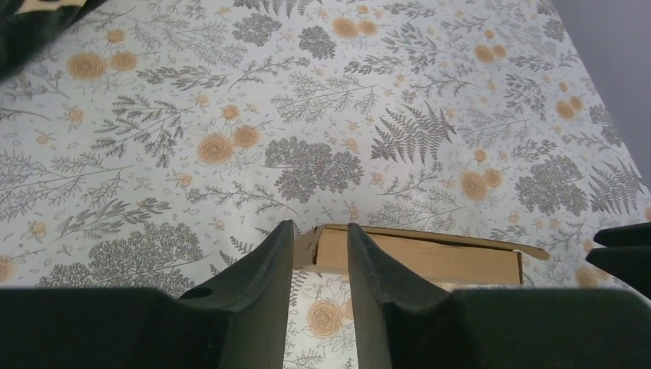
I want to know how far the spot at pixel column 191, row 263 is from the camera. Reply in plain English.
That's 0.356 m.

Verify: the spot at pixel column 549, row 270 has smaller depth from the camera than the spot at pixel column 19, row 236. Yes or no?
No

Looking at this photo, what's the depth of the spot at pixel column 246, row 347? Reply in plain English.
Close to 0.066 m.

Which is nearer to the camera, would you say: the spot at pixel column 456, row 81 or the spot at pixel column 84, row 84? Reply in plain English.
Closer: the spot at pixel column 84, row 84

